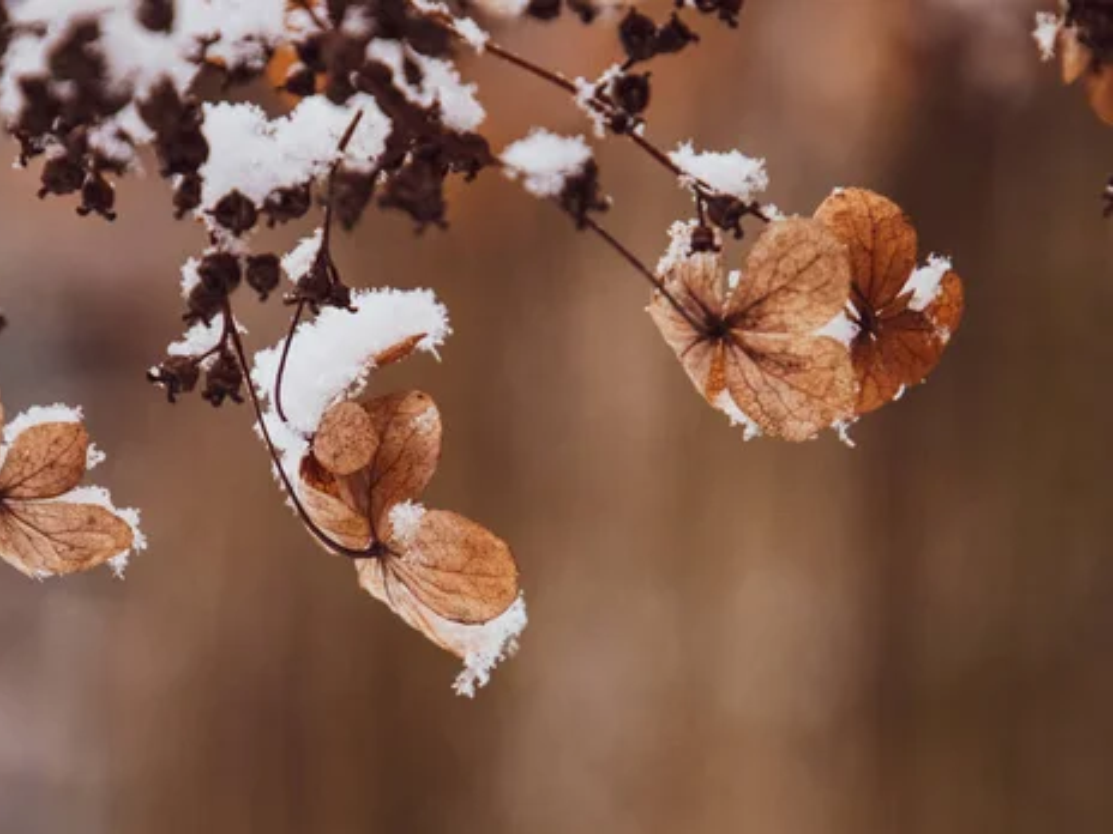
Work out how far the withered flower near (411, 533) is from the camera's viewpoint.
About 6.9in.
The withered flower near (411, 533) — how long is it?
1.2in, roughly.
